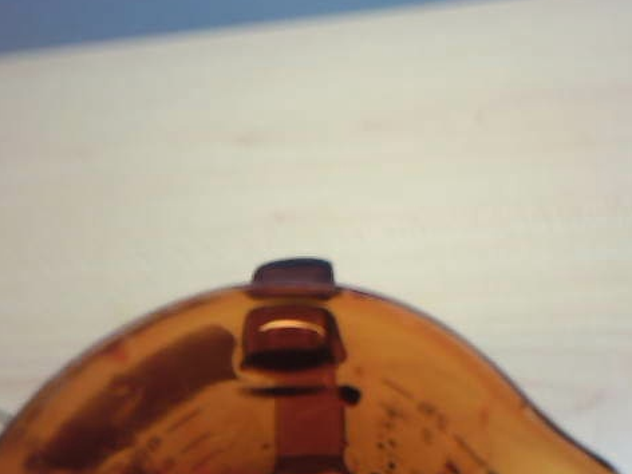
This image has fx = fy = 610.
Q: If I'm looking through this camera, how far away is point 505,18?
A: 439 mm
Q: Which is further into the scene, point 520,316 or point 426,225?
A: Point 426,225
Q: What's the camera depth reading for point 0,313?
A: 255 mm
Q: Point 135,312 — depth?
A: 240 mm
